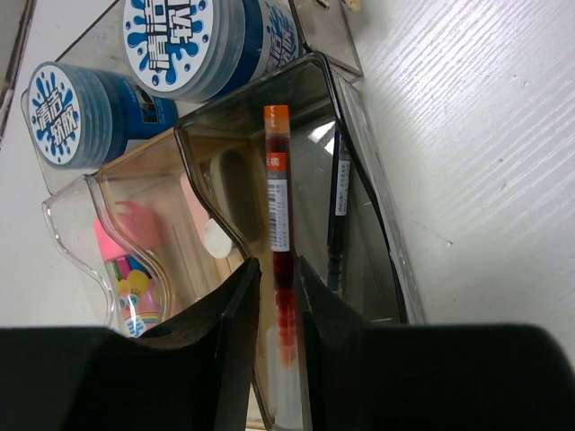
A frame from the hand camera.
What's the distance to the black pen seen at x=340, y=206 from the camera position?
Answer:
The camera sees the black pen seen at x=340, y=206 at a depth of 19.4 cm.
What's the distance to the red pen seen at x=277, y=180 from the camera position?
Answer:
The camera sees the red pen seen at x=277, y=180 at a depth of 13.3 cm.
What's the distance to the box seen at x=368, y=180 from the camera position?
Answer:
The camera sees the box seen at x=368, y=180 at a depth of 14.5 cm.
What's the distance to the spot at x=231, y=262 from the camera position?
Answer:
The camera sees the spot at x=231, y=262 at a depth of 22.4 cm.
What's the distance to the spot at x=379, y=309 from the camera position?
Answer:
The camera sees the spot at x=379, y=309 at a depth of 20.3 cm.
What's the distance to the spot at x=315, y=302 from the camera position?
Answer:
The camera sees the spot at x=315, y=302 at a depth of 9.5 cm.
